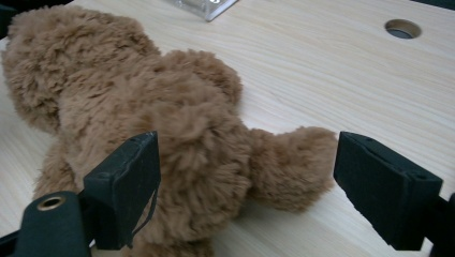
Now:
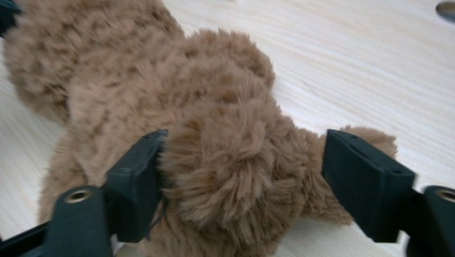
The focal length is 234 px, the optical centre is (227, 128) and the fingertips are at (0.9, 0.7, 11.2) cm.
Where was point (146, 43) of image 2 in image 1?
[123, 62]
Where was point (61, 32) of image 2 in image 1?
[53, 56]
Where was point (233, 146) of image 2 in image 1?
[176, 132]
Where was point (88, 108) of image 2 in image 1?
[74, 116]
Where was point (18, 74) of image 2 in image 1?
[17, 91]
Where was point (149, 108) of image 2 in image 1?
[123, 113]
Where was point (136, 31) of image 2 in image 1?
[116, 53]
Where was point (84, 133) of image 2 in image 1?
[71, 136]
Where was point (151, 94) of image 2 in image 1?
[124, 102]
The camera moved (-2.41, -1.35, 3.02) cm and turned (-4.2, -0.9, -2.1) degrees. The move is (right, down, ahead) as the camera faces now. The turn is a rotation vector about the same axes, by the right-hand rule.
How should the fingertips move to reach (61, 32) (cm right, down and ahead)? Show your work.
Match in image 1: (53, 56)
Lens distortion: small
With the camera's turn undone = (53, 56) rotated by (4.2, 0.9, 2.1) degrees = (57, 31)
Parallax in x = 57 - 61 = -4 px, too small to triangulate
Depth ~ 17.0 cm
Right of the camera = (x - centre x) * depth / focal length = (61 - 227) * 17.0 / 234 = -12.1 cm
Down from the camera = (y - centre y) * depth / focal length = (32 - 128) * 17.0 / 234 = -7.0 cm
From the fingertips = (right, down, depth) - fingertips = (-12.1, -7.0, 17.0) - (0.9, 0.7, 11.2) = (-13.0, -7.7, 5.8) cm
Between the fingers? no
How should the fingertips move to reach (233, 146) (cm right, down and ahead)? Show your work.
Match in image 1: (176, 132)
Lens distortion: small
With the camera's turn undone = (176, 132) rotated by (4.2, 0.9, 2.1) degrees = (180, 113)
Parallax in x = 180 - 233 = -53 px
Pixels from centre = 180 - 227 = -47 px
Depth = (focal length * move right - pixels from centre * move ahead) / parallax = (234 * (-2.41) - (-47) * 3.02) / (-53) = (-563.94 - (-141.94)) / (-53) = -422 / (-53) = 8.0 cm
Right of the camera = (x - centre x) * depth / focal length = (233 - 227) * 8.0 / 234 = 0.2 cm
Down from the camera = (y - centre y) * depth / focal length = (146 - 128) * 8.0 / 234 = 0.6 cm
From the fingertips = (right, down, depth) - fingertips = (0.2, 0.6, 8.0) - (0.9, 0.7, 11.2) = (-0.7, -0.1, -3.2) cm
Between the fingers? maybe
